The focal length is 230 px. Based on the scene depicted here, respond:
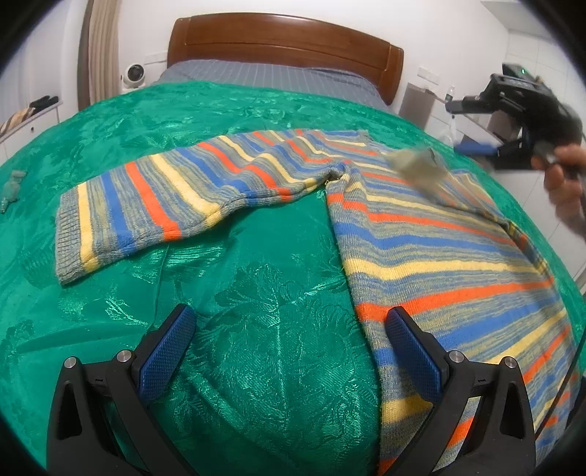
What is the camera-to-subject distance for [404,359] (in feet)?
0.255

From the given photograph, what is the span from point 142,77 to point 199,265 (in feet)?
6.794

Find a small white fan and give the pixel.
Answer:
[134, 75]

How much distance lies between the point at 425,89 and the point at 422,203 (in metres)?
2.021

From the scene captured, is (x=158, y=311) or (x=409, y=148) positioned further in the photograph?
(x=409, y=148)

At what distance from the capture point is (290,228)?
0.139 meters

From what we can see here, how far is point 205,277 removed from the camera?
107mm

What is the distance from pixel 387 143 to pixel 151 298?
42.6 centimetres

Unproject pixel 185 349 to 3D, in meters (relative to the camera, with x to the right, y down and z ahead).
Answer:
(-0.044, 0.044, 0.079)

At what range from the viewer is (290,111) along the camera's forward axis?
1.313 feet

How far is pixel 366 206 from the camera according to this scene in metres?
0.166

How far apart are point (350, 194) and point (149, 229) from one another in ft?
0.463

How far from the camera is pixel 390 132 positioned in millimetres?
465

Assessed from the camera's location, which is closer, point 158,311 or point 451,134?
point 158,311

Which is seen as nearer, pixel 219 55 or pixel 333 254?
pixel 333 254

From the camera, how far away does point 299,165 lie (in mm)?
199

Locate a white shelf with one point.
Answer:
(33, 130)

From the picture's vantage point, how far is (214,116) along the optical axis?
0.303 metres

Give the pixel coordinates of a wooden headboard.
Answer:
[285, 43]

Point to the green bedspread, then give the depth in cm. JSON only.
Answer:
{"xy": [237, 348], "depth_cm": 8.6}

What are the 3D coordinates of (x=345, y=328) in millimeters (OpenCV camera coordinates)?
(26, 41, 101)

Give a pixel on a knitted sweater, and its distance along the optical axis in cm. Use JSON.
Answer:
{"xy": [440, 256], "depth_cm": 14.0}
